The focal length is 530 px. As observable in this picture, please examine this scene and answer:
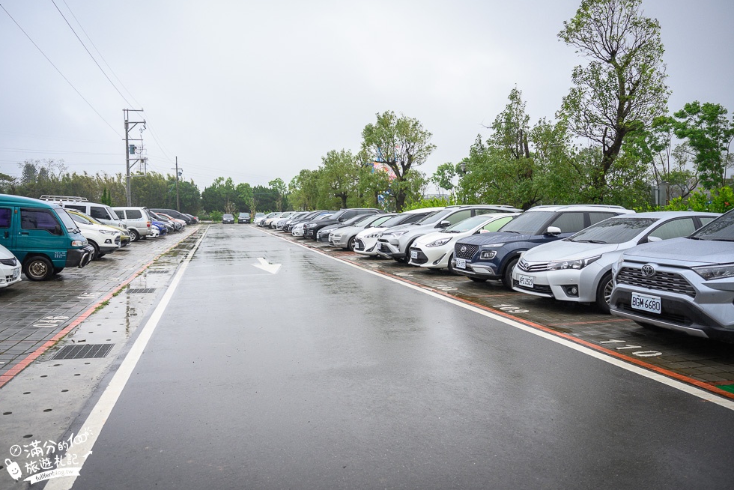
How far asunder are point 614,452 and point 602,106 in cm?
1665

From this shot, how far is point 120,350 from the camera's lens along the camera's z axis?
6.20 meters

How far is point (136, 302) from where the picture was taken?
9501 mm

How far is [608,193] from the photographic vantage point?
18.1 m

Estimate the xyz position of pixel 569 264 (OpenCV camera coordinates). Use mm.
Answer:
(3067, 289, 8020)

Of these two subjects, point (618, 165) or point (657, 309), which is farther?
point (618, 165)

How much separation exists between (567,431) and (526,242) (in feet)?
22.2

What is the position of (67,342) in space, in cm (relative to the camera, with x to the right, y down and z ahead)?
(-372, 121, 658)

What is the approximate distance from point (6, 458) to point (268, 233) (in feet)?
120

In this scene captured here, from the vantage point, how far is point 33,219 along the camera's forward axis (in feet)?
39.3

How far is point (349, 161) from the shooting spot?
57128 mm

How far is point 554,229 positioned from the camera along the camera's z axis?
32.0 feet

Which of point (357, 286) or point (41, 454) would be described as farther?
point (357, 286)

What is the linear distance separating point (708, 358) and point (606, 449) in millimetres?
2983

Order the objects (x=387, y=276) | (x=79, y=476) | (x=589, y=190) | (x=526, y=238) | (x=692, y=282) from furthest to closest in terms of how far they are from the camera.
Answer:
(x=589, y=190) → (x=387, y=276) → (x=526, y=238) → (x=692, y=282) → (x=79, y=476)

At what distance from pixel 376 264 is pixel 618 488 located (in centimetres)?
1292

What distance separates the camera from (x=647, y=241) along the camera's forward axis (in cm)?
799

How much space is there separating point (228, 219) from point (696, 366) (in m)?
76.2

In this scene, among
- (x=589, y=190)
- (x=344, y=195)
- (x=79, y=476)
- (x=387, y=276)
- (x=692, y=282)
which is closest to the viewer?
(x=79, y=476)

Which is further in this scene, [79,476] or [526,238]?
[526,238]

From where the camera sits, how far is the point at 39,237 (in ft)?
39.3

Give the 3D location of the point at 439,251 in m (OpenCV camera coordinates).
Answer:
(1.74, 0.15, 12.75)

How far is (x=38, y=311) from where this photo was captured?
334 inches
